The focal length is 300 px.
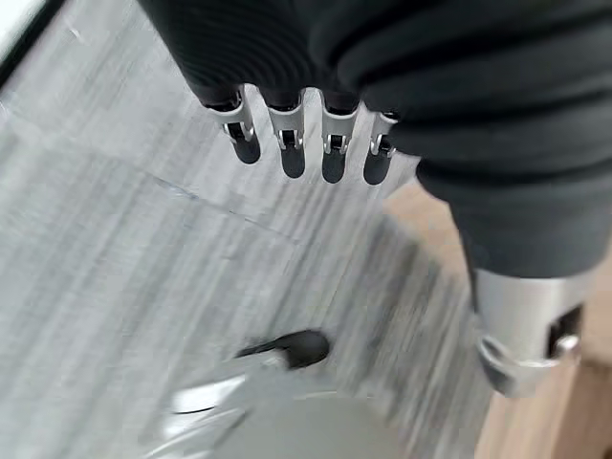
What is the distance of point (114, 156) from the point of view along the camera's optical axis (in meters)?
0.60

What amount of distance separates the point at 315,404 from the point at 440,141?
0.25 metres

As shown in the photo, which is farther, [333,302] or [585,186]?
[333,302]

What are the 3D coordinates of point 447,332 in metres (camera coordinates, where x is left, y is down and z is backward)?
(-0.287, 0.184, -0.640)

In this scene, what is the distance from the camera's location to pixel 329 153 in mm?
171

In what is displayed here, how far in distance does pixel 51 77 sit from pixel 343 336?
31.59 inches

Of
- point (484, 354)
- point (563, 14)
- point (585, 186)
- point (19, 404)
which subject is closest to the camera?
point (563, 14)

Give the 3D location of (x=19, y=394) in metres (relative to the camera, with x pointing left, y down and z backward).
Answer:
(0.509, 0.258, -0.513)

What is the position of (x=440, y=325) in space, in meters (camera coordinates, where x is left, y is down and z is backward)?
(-0.273, 0.170, -0.640)

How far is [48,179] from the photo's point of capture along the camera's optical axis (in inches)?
22.74

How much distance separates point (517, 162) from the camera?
0.06 m

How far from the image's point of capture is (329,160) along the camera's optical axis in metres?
0.17

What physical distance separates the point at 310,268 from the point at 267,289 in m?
0.10

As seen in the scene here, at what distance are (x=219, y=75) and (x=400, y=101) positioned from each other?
0.161ft

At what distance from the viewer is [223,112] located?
13.3 cm

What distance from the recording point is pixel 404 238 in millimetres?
659

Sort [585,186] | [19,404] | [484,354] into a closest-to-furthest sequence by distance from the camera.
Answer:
[585,186]
[484,354]
[19,404]

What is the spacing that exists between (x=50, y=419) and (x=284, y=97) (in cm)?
69.5

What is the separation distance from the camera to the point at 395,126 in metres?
0.07

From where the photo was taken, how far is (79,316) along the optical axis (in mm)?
547

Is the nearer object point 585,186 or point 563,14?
point 563,14

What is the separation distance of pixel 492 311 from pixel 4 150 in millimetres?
837

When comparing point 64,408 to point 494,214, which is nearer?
point 494,214
